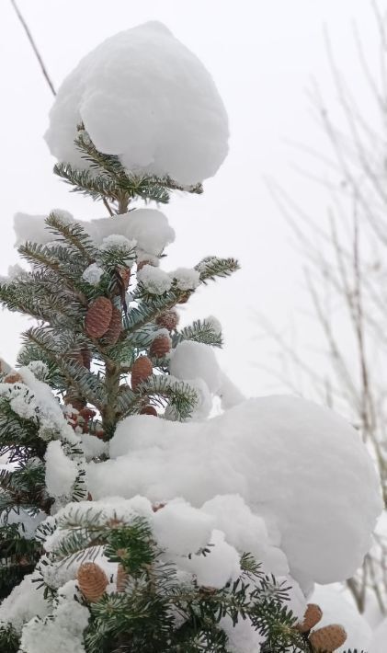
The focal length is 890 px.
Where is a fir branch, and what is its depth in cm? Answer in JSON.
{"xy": [164, 395], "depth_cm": 159.5}
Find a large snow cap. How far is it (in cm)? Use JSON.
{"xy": [261, 471], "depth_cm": 142.7}
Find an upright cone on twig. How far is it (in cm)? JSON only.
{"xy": [92, 580], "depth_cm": 121.9}
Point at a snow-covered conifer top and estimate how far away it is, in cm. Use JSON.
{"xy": [143, 108], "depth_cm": 158.9}
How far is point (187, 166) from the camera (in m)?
1.667
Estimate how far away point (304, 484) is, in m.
1.416
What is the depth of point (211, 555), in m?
1.231
